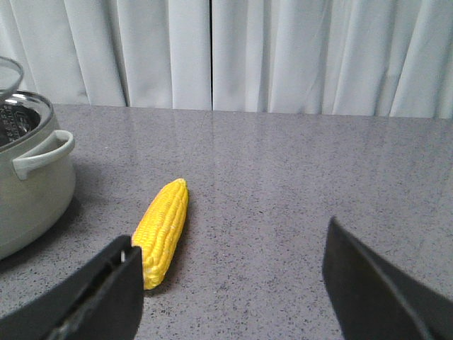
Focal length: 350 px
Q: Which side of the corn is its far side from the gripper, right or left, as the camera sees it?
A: Left.
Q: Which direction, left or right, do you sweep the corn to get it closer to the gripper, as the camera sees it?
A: Right.
